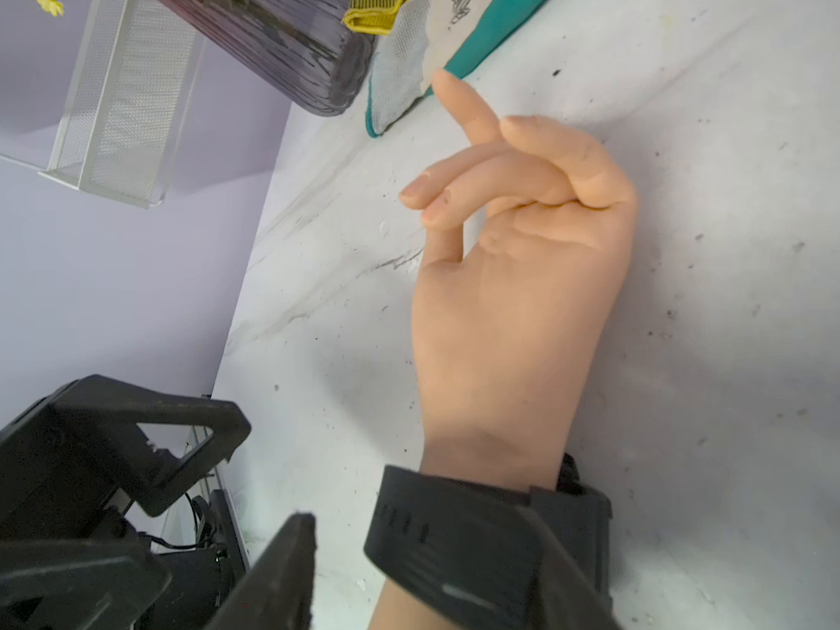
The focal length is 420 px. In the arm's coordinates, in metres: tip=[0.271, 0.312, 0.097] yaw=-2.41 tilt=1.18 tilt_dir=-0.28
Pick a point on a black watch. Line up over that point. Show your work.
Black watch: at (462, 551)
Where the gripper would land: (439, 532)
Gap right in the picture ≈ 0.007 m
Gap up in the picture ≈ -0.003 m
Picture right, in the arm's axes = (cos(yaw), sin(yaw)) = (cos(-2.41), sin(-2.41)) = (-0.744, -0.668)
Picture up, in the arm's axes = (-sin(yaw), cos(yaw)) = (0.668, -0.744)
Move = gap right × picture right + gap up × picture up = 0.007 × (-0.744, -0.668) + (-0.003) × (0.668, -0.744) = (-0.007, -0.002) m
Goal = tip + move = (0.271, 0.312) + (-0.007, -0.002) = (0.264, 0.310) m
Length of the move = √((-0.007)² + (-0.002)²) = 0.007 m
Lined up already (within 0.02 m)? 0.007 < 0.02, so yes
